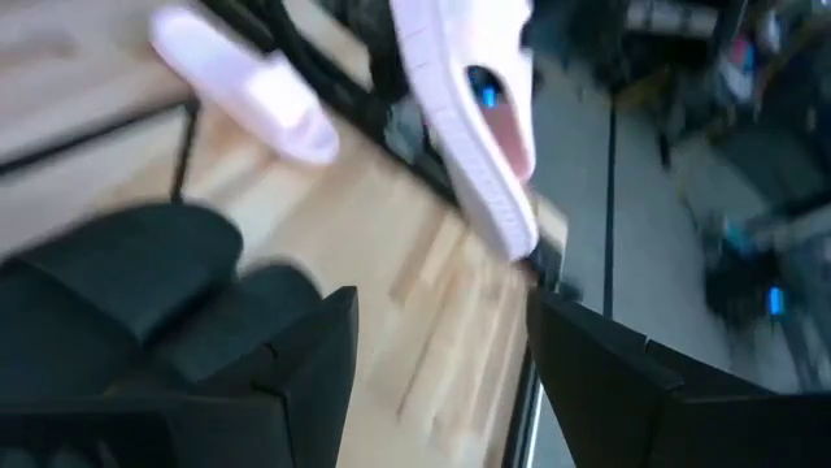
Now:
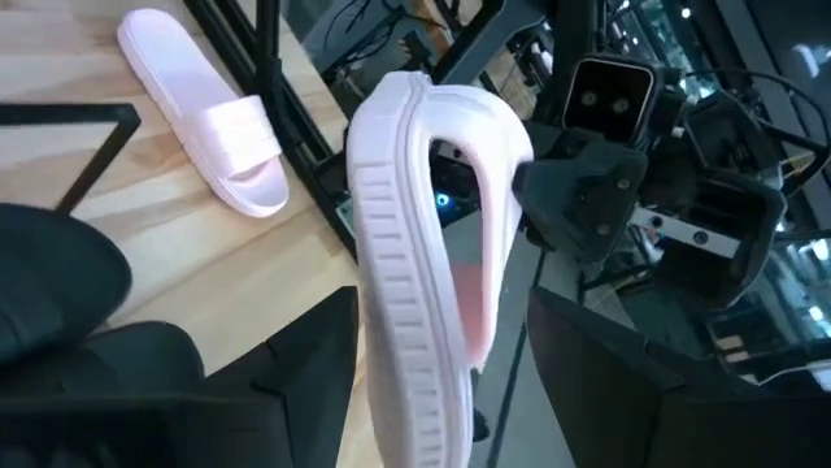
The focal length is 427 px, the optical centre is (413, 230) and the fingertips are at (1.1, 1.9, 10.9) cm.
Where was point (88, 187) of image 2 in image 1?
[182, 179]
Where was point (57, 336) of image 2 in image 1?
[210, 283]
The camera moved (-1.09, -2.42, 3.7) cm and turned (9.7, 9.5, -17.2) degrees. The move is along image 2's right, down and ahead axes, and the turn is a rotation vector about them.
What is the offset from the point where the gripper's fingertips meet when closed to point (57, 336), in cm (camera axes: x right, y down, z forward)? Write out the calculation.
Match in image 1: (210, 283)
Lens distortion: small
Without the rotation = (210, 283) rotated by (-9.7, -9.5, 17.2) degrees = (90, 284)
Parallax in y = 284 - 336 = -52 px
Pixels from centre = 284 - 230 = 54 px
Depth = (focal length * move down - pixels from centre * move ahead) / parallax = (427 * (-2.42) - 54 * 3.7) / (-52) = (-1033.34 - 199.8) / (-52) = -1233.14 / (-52) = 23.7 cm
Right of the camera: about -20.0 cm
Down from the camera: about 6.0 cm
Offset = (right, down, depth) - fingertips = (-20.0, 6.0, 23.7) - (1.1, 1.9, 10.9) = (-21.1, 4.1, 12.8) cm
Is that point where the fingertips would close? no
